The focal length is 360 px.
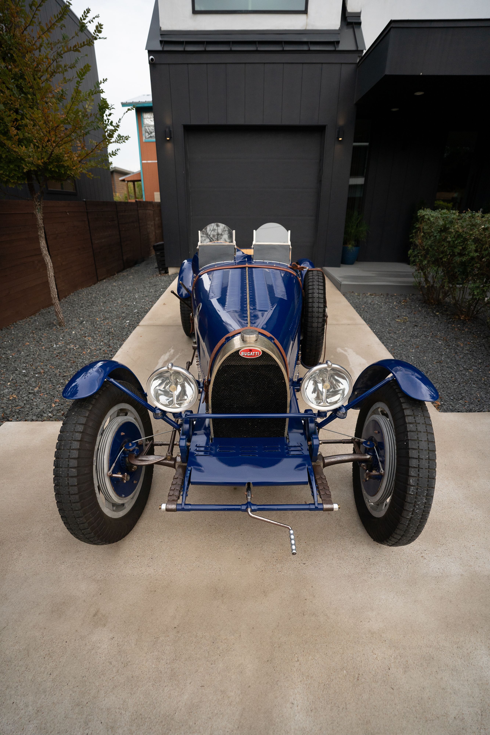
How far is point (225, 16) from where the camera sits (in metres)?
6.82

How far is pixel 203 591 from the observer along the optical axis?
5.91ft

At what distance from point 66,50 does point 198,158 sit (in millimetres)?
3833

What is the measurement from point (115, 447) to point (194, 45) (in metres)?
8.16

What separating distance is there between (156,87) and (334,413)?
793cm

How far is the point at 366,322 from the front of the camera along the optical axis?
5.46m

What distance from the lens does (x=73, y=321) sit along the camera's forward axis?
5.49 meters

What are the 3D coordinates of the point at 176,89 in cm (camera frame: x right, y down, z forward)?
(-134, -540, 707)

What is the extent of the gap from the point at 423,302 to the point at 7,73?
6.26 m

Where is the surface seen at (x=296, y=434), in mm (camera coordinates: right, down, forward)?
(308, 403, 2188)

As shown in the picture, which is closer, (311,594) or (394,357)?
(311,594)

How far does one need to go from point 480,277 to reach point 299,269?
8.81ft

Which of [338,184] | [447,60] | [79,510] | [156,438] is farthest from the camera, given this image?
[338,184]

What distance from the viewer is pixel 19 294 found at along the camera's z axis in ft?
17.4

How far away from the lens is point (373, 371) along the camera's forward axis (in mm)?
2127

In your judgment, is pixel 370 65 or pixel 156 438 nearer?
pixel 156 438

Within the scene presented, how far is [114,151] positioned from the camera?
4828mm

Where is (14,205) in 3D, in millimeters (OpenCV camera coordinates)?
(-3200, -2249, 5039)

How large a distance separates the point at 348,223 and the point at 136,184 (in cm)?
2200

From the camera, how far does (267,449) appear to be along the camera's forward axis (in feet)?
6.79

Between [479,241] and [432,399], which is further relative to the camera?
[479,241]

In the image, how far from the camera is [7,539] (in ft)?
6.84

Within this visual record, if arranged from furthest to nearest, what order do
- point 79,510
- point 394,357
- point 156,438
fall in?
point 394,357
point 156,438
point 79,510
